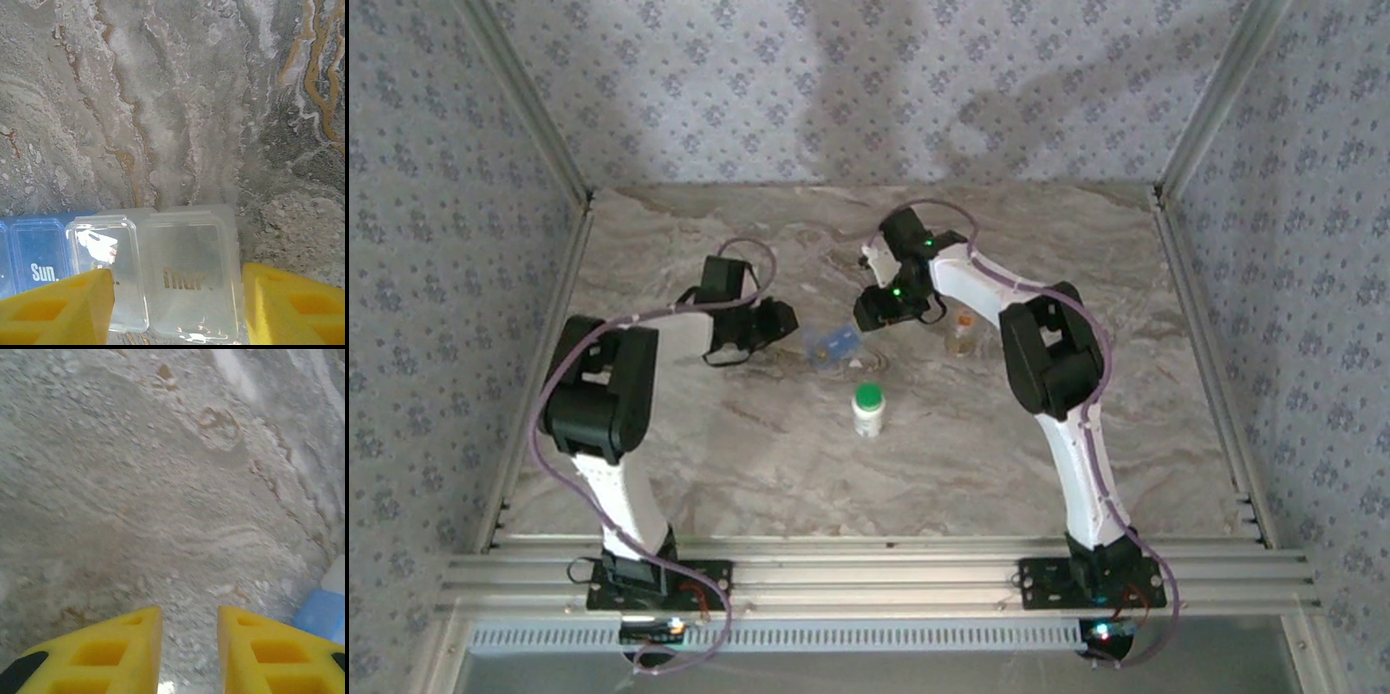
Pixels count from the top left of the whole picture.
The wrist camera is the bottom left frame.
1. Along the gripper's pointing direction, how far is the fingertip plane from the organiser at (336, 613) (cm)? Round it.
4 centimetres
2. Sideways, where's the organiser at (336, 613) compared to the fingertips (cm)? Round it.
right 7 centimetres
